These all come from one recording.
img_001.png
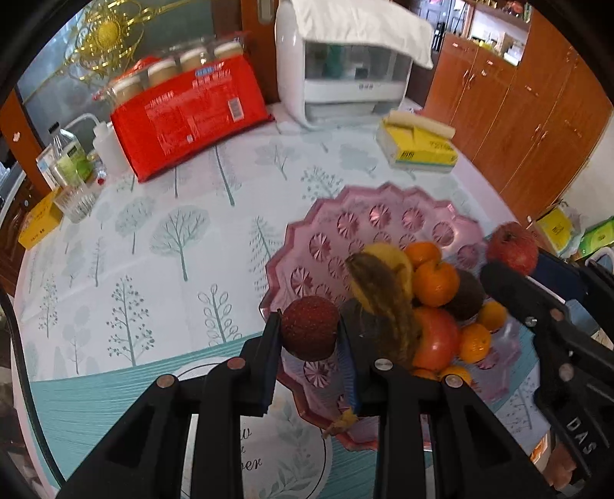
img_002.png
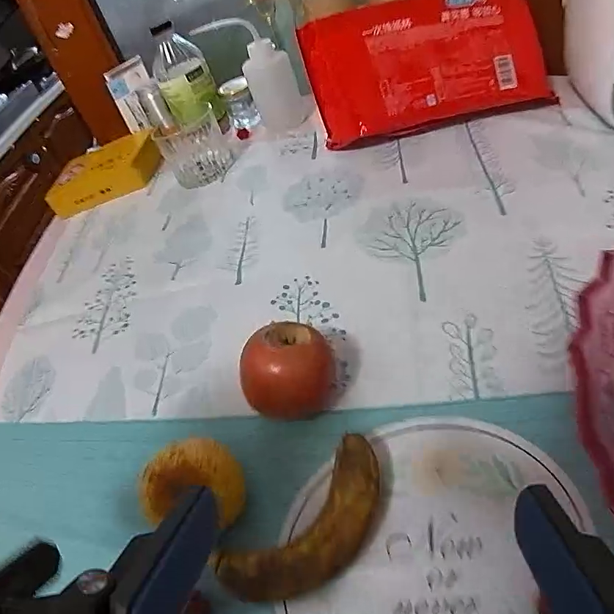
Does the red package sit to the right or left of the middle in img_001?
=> left
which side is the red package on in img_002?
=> right
